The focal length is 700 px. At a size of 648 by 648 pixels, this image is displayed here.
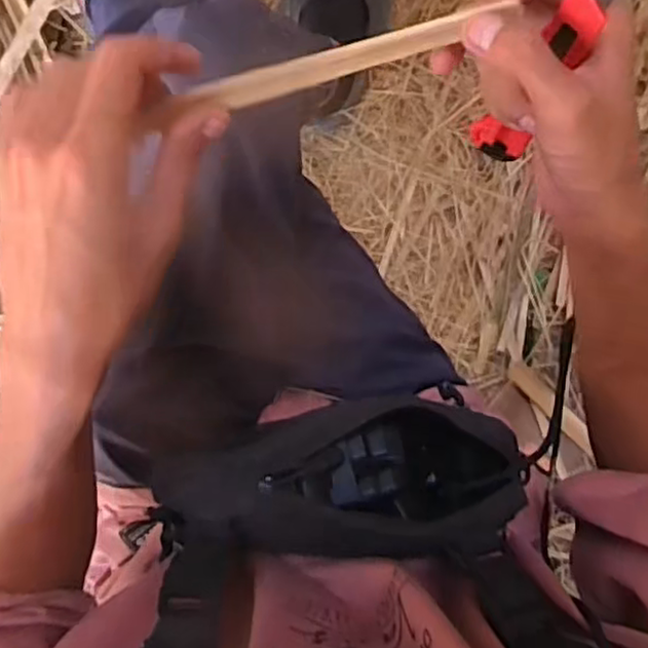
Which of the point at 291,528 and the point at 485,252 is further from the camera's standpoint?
the point at 485,252

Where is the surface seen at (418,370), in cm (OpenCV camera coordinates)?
(8.5, 4.1, 62.6)

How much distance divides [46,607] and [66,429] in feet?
0.512

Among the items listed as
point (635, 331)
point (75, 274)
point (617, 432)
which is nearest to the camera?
point (75, 274)

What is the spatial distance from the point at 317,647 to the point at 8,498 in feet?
0.627

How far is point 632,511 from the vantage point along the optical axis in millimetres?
428

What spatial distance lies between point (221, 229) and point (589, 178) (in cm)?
23.8

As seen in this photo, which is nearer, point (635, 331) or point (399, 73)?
point (635, 331)

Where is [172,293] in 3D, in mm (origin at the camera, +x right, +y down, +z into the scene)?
(-104, -21, 480)

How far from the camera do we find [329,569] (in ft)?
1.572

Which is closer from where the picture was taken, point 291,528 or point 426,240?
point 291,528

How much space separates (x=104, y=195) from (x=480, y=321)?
2.417ft

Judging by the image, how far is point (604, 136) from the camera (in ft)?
1.074

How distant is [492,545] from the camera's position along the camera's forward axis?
40.6cm

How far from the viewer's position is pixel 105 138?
28.2cm

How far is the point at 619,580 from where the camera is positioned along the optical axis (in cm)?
41.6

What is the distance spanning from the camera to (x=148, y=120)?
12.99 inches

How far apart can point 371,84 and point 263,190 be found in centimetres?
53.3

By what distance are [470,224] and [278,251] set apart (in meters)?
0.508

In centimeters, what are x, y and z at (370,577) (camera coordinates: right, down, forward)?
(3.1, 17.0, 46.9)

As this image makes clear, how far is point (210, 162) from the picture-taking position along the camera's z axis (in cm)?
44.7

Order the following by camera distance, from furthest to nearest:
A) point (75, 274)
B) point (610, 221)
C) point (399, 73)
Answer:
point (399, 73), point (610, 221), point (75, 274)

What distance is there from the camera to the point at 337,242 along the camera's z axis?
0.610 metres
